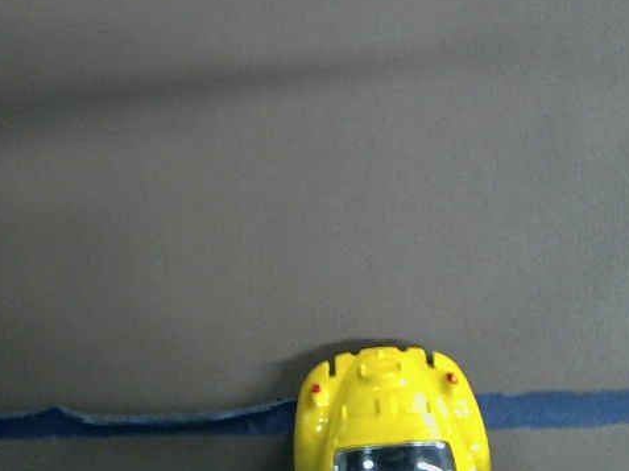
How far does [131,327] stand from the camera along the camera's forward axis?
0.172 m

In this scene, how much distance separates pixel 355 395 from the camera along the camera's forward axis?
0.479 ft

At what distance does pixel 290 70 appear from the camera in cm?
16.5

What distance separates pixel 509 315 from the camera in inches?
6.46

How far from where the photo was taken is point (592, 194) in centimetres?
16.1

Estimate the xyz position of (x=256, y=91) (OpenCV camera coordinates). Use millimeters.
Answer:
(-16, -39, 166)

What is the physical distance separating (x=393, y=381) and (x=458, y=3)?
100 mm

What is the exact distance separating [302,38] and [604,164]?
3.42 inches

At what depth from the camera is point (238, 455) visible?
17.1cm

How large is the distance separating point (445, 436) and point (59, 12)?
0.493 feet

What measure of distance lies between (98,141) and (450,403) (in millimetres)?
116

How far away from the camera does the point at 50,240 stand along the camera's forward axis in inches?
6.78

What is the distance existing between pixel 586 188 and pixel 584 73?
3.0 centimetres

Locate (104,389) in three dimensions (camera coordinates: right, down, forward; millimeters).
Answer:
(-59, 44, 173)

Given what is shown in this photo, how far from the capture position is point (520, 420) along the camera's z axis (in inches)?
6.50

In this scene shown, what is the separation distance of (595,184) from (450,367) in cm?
6.2

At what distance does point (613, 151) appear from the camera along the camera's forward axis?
0.160 m

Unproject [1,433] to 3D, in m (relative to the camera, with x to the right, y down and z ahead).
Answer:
(-0.090, 0.057, 0.175)
